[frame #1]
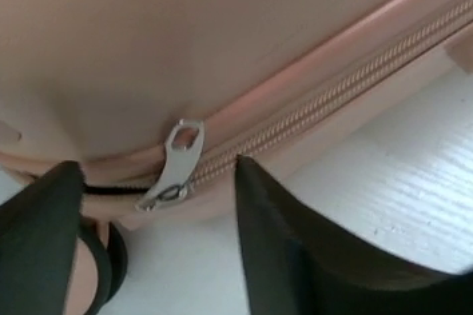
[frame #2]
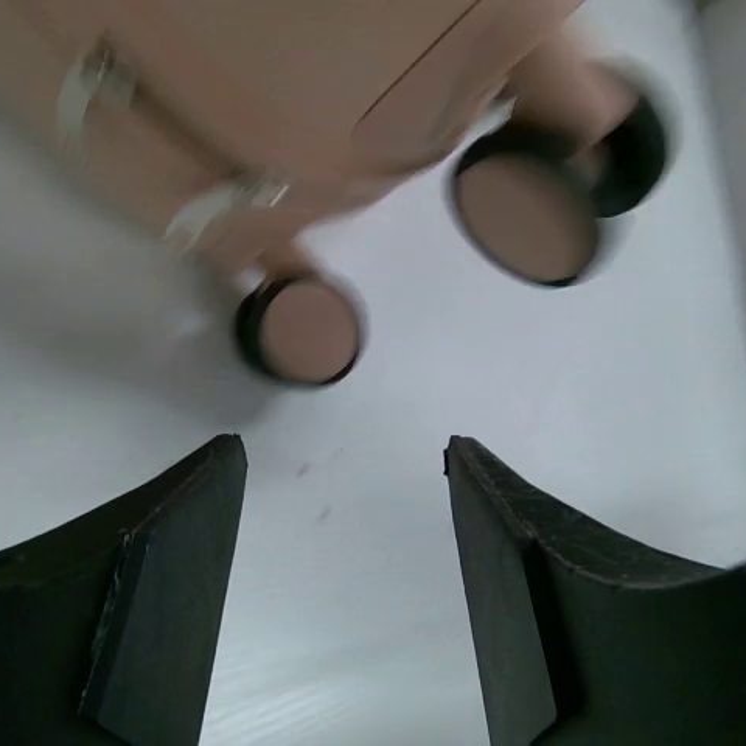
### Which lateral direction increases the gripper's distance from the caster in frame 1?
Right.

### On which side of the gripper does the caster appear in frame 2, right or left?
Right.

